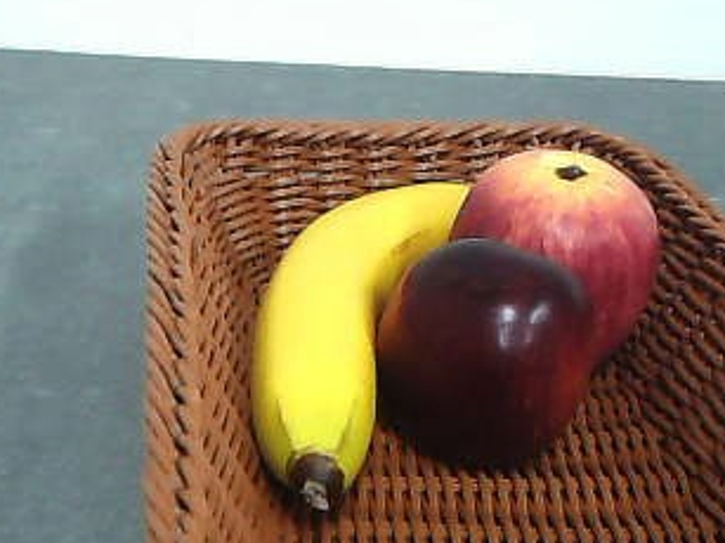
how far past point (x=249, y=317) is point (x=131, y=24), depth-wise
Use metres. 0.333 meters
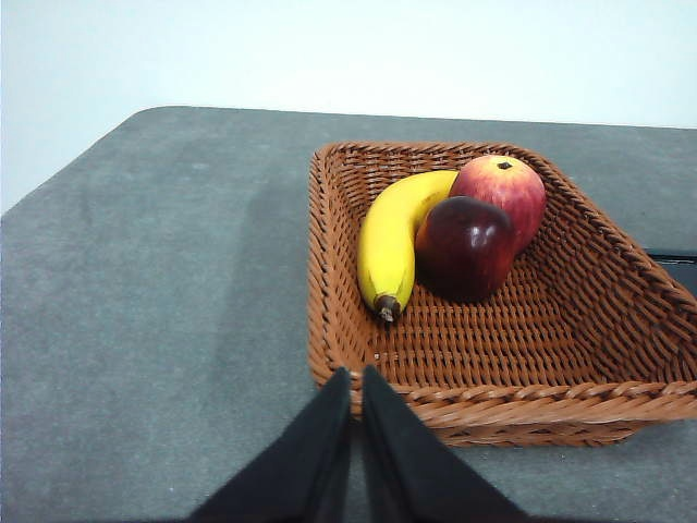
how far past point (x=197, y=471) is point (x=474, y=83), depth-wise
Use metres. 0.467 meters
